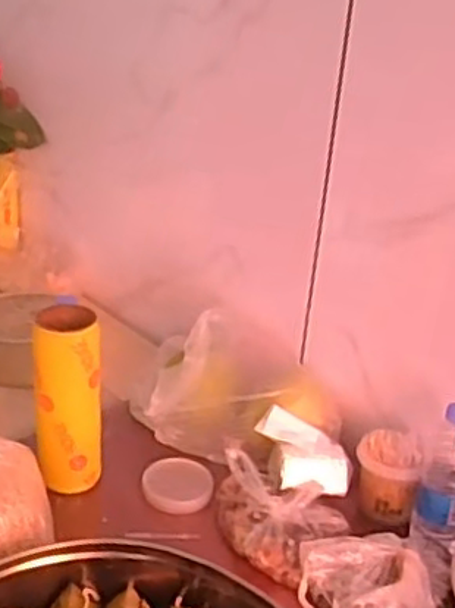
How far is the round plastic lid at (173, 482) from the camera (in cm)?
123.3
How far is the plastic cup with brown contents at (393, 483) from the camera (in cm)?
117.9
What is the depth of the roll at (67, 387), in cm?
119.8
